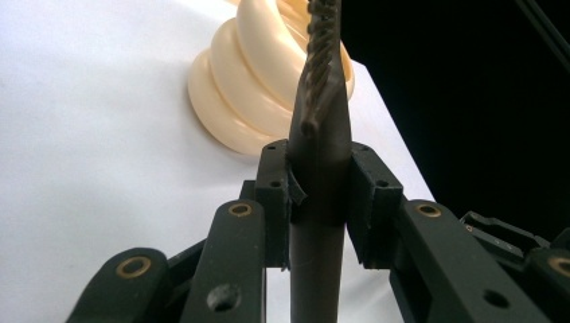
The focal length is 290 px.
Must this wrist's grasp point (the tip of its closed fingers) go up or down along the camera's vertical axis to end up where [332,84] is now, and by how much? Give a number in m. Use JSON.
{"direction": "up", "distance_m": 0.025}

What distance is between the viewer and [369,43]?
52.49 inches

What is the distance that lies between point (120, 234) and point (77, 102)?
0.08m

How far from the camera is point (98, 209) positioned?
0.15 m

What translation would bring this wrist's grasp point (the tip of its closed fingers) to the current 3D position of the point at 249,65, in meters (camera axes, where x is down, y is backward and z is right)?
(-0.064, -0.075, -0.033)

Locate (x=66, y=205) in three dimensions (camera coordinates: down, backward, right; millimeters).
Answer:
(22, -145, -110)

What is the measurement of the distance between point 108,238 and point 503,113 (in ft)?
3.97

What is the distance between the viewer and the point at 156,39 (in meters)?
0.24

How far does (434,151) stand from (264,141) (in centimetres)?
112.8

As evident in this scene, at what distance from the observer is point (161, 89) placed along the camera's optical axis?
220mm

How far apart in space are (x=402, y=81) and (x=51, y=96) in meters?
1.29

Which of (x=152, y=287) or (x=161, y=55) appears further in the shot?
(x=161, y=55)

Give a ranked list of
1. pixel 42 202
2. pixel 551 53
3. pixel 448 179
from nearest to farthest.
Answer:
pixel 42 202 → pixel 551 53 → pixel 448 179

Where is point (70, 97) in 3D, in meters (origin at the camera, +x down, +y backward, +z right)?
(-0.038, -0.170, -0.126)

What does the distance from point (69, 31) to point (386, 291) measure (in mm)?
353

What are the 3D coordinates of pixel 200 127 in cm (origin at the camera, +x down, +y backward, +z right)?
(-2.7, -22.9, -6.6)

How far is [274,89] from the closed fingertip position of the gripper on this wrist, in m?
0.09

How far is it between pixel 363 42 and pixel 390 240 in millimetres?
1436

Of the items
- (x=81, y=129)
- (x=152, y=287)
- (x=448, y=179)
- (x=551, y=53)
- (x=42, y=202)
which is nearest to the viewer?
(x=152, y=287)

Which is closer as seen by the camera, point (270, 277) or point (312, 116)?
point (312, 116)

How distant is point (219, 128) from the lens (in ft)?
0.71

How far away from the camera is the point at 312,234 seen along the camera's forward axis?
0.311 ft

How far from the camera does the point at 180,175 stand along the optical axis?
19.8 centimetres

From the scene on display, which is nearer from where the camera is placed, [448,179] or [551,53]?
[551,53]

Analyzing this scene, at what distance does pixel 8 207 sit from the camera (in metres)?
0.13

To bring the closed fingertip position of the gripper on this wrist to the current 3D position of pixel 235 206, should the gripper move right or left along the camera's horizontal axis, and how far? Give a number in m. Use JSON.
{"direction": "left", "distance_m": 0.022}

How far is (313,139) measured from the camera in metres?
0.09
